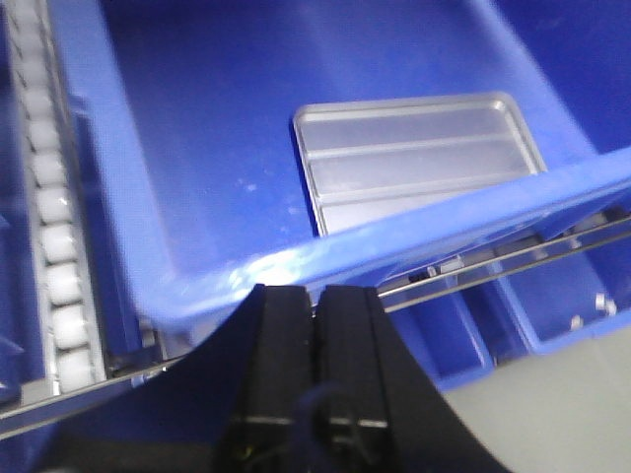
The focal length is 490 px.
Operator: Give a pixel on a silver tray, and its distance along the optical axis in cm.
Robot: 419,159, 43.3 cm
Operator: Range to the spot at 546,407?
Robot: 104.7 cm
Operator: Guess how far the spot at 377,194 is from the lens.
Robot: 41.0 cm
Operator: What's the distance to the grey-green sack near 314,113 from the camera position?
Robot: I don't see the grey-green sack anywhere in the frame.
